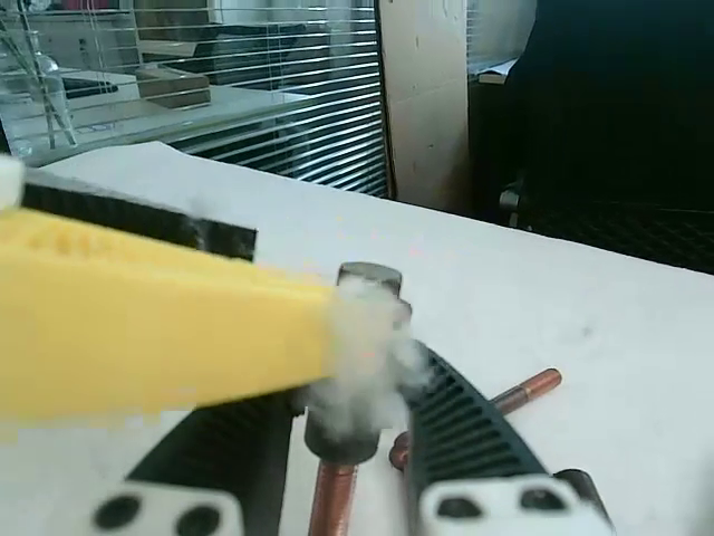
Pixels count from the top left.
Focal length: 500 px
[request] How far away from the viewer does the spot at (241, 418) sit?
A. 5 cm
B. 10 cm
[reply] B
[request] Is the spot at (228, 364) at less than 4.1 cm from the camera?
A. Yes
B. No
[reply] B
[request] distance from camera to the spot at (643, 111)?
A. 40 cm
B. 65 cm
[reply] B
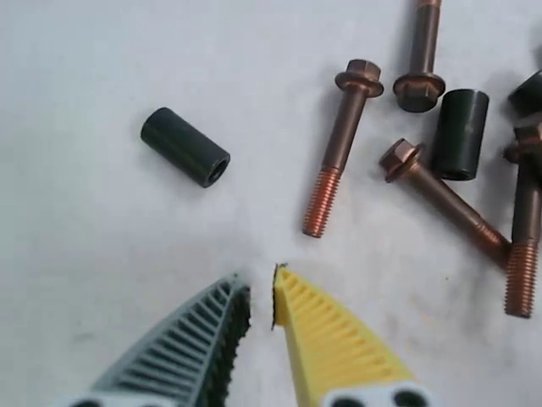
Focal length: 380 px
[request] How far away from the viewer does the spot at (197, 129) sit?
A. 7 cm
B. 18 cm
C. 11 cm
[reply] B
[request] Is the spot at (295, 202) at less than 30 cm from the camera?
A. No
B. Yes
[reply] B
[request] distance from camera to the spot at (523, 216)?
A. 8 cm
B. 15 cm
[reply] B
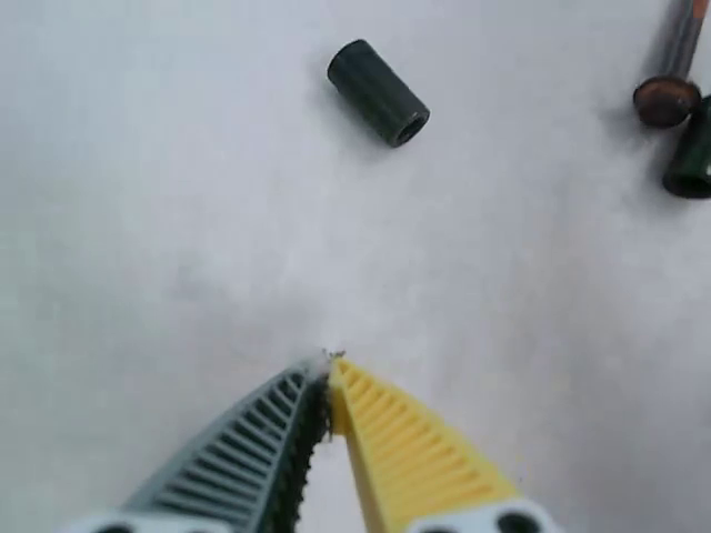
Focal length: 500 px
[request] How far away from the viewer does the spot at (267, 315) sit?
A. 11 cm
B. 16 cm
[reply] B
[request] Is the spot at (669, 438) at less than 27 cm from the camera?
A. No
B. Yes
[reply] B
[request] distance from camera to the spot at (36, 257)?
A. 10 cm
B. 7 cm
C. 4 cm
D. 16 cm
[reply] D
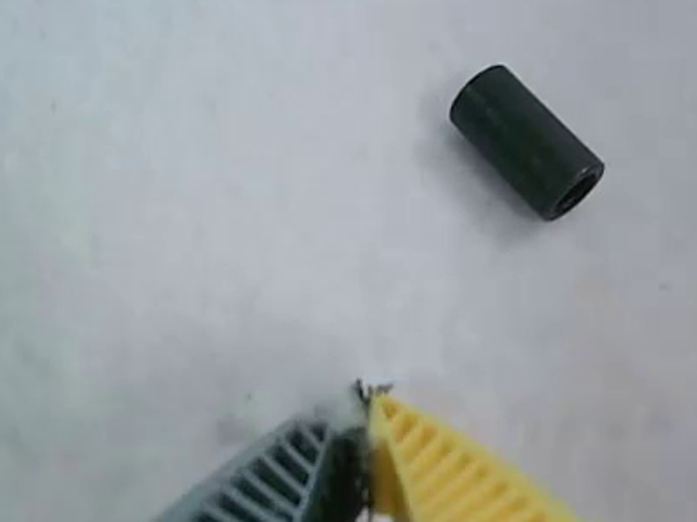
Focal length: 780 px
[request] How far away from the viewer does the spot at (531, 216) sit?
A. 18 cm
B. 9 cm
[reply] A
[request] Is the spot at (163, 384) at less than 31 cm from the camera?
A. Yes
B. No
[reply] A
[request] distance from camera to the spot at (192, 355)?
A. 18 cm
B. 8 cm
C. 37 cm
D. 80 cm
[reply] A
